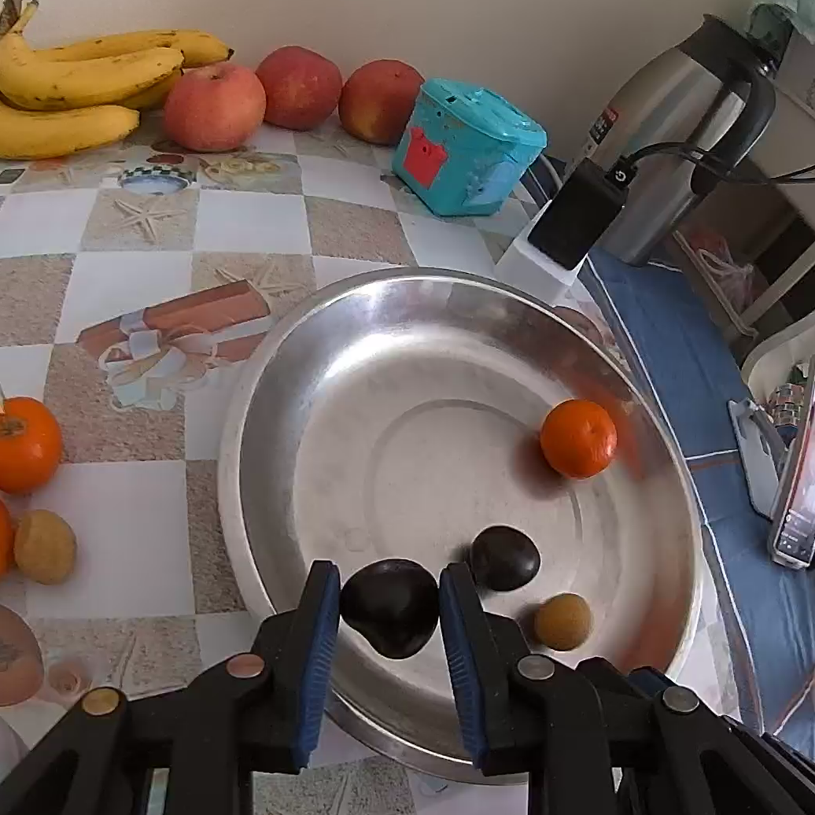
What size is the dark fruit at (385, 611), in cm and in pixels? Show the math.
True size ~ 2.3 cm
Edge pixels: (363, 635), (426, 570)
Apparent size = sqrt((426 - 363)**2 + (635 - 570)**2) = 91 px
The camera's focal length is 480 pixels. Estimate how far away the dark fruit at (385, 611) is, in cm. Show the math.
Distance = focal length * true size / apparent size = 480 * 2.3 / 91 = 12.1 cm
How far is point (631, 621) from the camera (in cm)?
20.7
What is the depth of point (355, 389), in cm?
22.1
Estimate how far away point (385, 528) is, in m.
0.20
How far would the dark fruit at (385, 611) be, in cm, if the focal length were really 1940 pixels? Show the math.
Distance = focal length * true size / apparent size = 1940 * 2.3 / 91 = 49.0 cm
